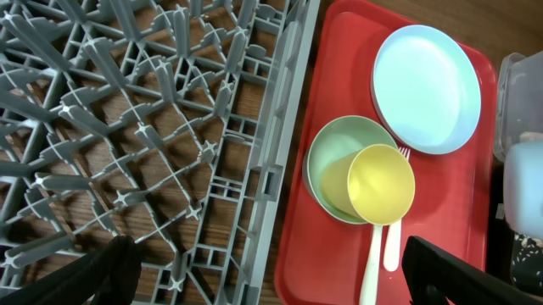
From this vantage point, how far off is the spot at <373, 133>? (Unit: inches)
About 12.6 inches.

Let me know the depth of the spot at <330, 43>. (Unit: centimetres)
Maybe 36.7 centimetres.

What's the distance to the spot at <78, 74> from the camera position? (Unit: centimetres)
It's 27.3 centimetres away.

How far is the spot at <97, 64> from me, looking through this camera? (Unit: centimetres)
Estimated at 22.7 centimetres.

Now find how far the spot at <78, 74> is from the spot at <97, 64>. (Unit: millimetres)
About 67 millimetres, straight-line.

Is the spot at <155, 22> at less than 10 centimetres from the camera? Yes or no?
No.

